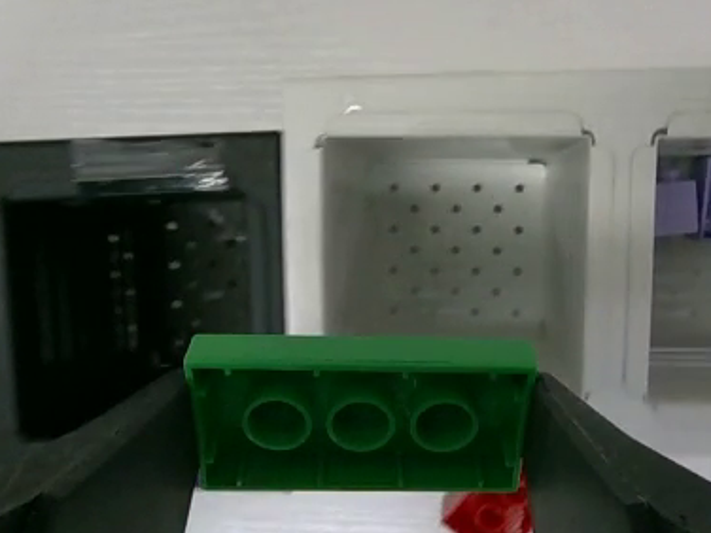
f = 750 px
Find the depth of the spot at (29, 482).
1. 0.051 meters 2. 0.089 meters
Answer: 2
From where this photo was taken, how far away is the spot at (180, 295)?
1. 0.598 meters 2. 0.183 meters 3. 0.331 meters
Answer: 3
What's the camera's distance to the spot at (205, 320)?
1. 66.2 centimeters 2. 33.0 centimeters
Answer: 2
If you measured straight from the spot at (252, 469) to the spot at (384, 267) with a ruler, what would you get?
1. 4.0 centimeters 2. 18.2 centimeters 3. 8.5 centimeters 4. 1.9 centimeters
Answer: 2
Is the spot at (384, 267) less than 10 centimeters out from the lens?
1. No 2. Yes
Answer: 1
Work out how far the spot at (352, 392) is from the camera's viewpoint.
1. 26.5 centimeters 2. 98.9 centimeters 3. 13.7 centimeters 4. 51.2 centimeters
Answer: 3
